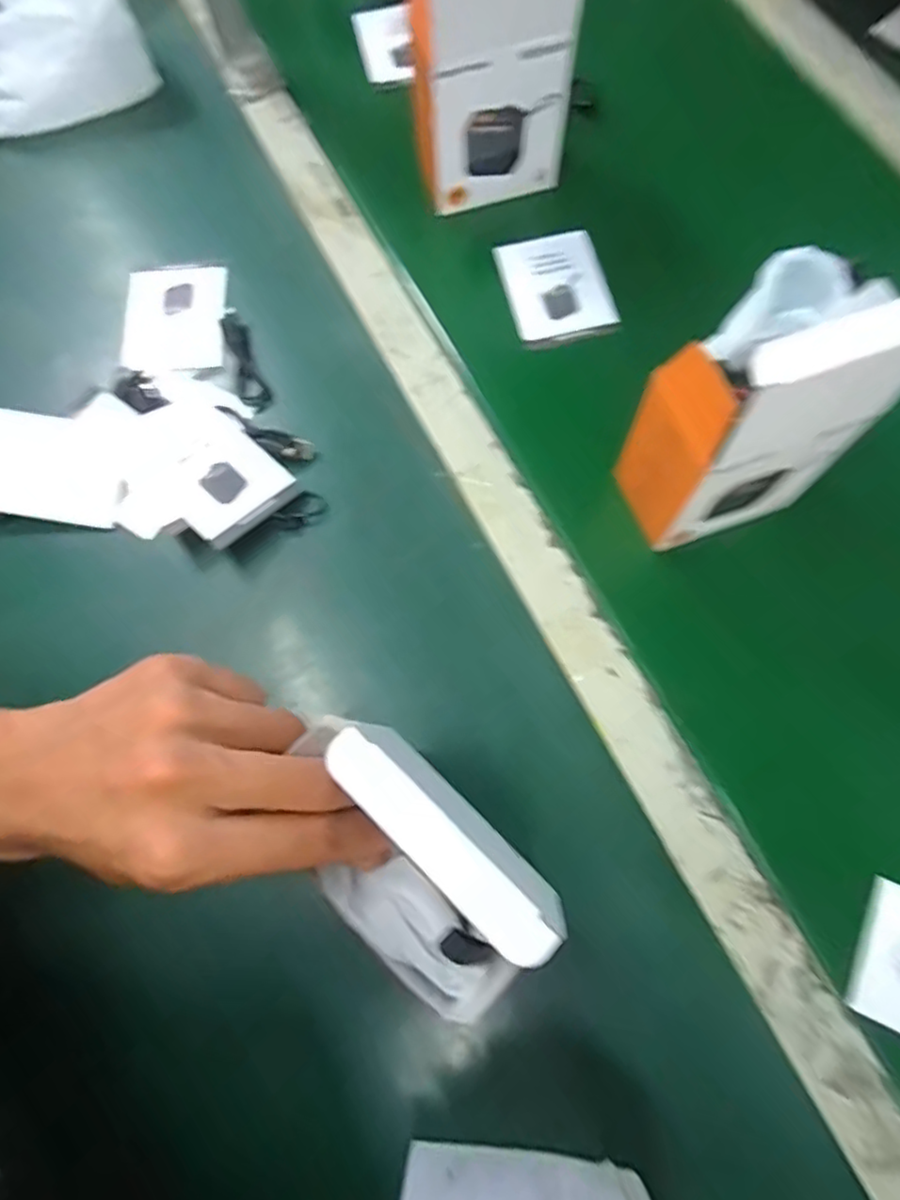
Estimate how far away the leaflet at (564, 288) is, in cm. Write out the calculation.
Opposite edges: (540, 237), (573, 340)
Physical span ≈ 8.3 cm
Apparent span = √((573 − 540)² + (340 − 237)²) = 108 px
Focal length ≈ 640 px
Depth = focal length × physical span ÷ apparent span = 640 × 8.3 ÷ 108 = 49.2 cm
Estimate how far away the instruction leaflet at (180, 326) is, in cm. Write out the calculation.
Opposite edges: (173, 266), (173, 371)
Physical span ≈ 7.9 cm
Apparent span = 371 − 266 = 105 px
Depth = focal length × physical span ÷ apparent span = 640 × 7.9 ÷ 105 = 48.2 cm
